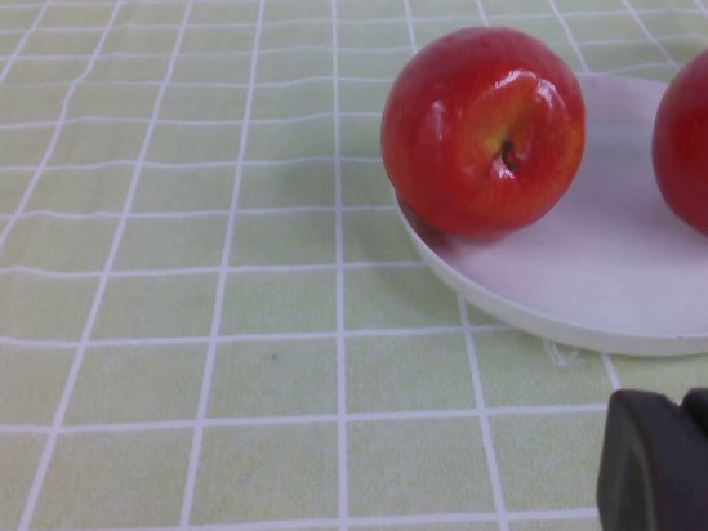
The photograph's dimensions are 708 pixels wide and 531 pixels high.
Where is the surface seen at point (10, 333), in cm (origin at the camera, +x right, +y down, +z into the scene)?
(-12.9, 2.6, 29.9)

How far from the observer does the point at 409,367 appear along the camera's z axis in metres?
0.281

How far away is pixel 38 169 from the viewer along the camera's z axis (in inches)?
15.02

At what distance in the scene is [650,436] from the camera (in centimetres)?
9.3

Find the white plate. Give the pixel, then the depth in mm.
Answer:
(632, 288), 306 mm

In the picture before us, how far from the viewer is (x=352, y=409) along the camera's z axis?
268 mm

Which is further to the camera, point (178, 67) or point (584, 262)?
point (178, 67)

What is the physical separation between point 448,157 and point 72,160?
0.200 metres

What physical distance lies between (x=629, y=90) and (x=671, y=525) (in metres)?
0.356

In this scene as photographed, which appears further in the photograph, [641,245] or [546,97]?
[641,245]

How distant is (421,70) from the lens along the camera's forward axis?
0.962 feet

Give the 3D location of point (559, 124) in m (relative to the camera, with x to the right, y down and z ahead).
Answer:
(0.075, -0.052, 0.287)

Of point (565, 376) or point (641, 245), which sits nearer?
point (565, 376)

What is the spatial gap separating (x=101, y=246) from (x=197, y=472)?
0.418 feet

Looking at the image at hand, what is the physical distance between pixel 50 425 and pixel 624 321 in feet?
0.683

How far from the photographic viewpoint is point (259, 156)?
38.8cm

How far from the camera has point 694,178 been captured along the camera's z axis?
0.300 meters

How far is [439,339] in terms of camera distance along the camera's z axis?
0.291 metres
